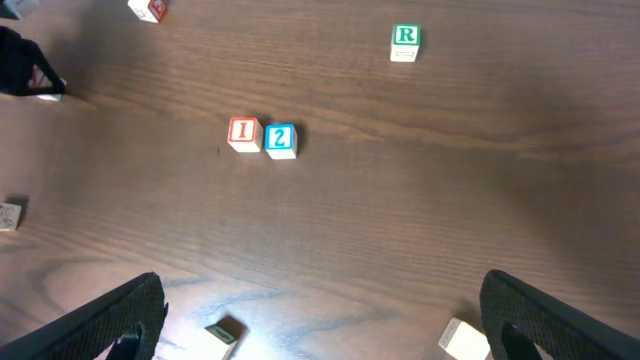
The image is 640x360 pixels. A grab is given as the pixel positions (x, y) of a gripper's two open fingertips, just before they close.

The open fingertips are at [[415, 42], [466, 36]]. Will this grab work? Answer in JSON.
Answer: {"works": false, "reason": "finger_hits_object"}

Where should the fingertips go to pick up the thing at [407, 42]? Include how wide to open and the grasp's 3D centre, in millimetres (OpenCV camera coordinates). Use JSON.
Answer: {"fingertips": [[382, 47], [425, 49]], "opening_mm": 51, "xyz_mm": [105, -158, 392]}

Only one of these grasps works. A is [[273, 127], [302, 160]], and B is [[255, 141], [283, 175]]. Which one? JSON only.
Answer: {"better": "A", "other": "slips"}

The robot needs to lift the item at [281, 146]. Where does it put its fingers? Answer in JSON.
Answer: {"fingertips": [[278, 175], [291, 118]]}

